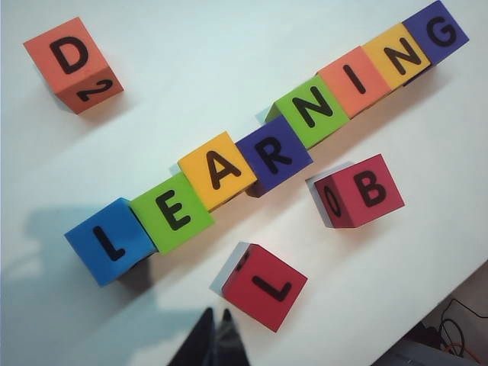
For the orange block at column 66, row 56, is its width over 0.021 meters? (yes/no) yes
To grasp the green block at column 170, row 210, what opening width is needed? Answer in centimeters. 4.8 centimeters
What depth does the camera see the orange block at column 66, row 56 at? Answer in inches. 11.3 inches
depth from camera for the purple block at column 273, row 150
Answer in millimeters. 297 millimeters
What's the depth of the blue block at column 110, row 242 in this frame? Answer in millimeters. 271 millimeters
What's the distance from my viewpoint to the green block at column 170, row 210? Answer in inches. 11.0 inches
